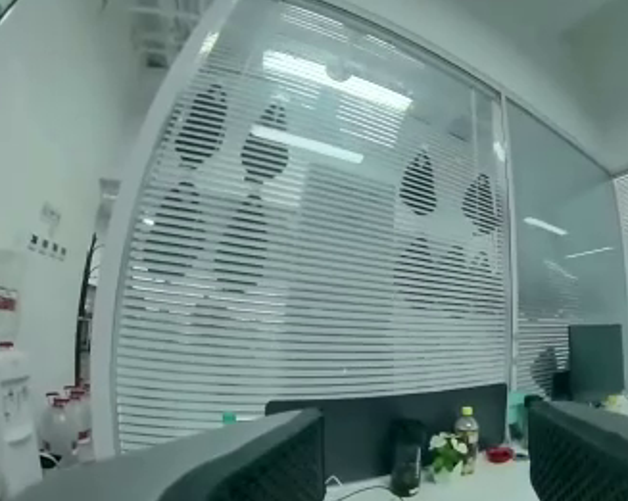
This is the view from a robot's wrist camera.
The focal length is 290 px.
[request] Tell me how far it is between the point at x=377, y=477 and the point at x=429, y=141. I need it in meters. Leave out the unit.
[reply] 1.137
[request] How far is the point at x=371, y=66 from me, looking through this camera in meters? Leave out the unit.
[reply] 1.003
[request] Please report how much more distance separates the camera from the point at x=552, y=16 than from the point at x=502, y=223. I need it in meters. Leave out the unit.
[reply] 0.466
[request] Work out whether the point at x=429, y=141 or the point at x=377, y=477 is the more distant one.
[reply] point at x=429, y=141
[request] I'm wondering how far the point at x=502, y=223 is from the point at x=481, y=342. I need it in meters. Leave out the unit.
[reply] 0.511
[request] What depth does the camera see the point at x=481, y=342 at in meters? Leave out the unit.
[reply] 0.883
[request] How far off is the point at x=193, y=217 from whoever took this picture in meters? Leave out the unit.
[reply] 0.791
